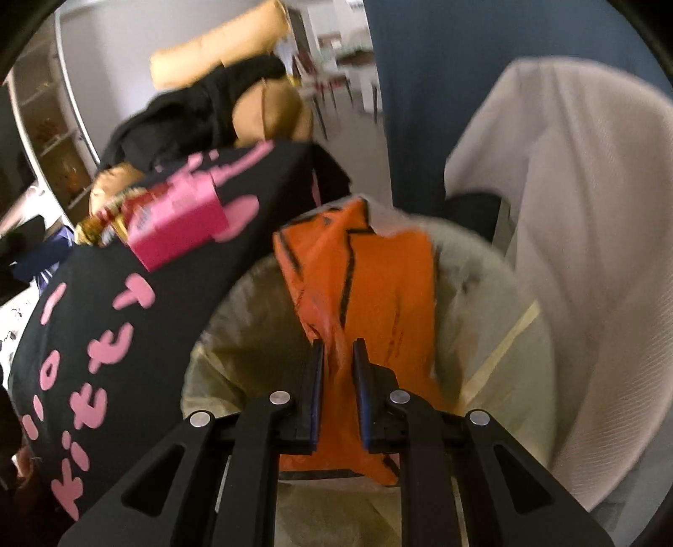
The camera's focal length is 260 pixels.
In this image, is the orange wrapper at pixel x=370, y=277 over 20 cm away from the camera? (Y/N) N.
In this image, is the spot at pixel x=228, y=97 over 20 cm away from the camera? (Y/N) Y.
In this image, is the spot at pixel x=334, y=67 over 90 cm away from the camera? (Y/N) Y.
